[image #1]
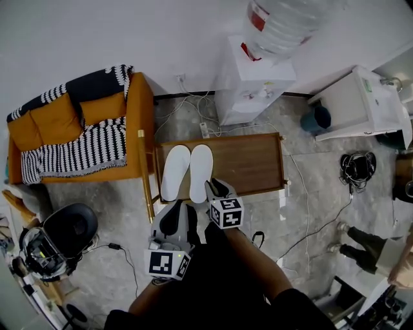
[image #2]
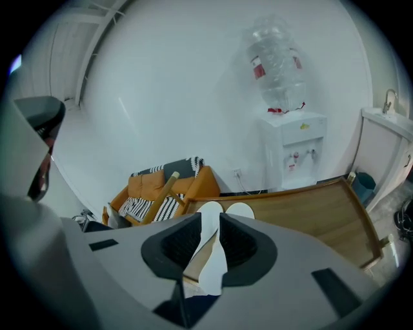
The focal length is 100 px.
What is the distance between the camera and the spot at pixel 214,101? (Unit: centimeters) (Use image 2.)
Looks like 62.6 cm.
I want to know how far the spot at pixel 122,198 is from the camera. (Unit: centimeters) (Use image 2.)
The camera is 133.7 cm from the spot at pixel 122,198.
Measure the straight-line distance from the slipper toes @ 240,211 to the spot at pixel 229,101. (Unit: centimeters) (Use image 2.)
Just about 66.9 cm.
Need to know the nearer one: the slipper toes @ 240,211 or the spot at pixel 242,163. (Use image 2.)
It looks like the slipper toes @ 240,211 is nearer.
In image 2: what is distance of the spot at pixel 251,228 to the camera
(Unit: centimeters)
6.8 cm, roughly.
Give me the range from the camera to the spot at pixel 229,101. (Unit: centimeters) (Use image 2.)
About 59.6 cm.
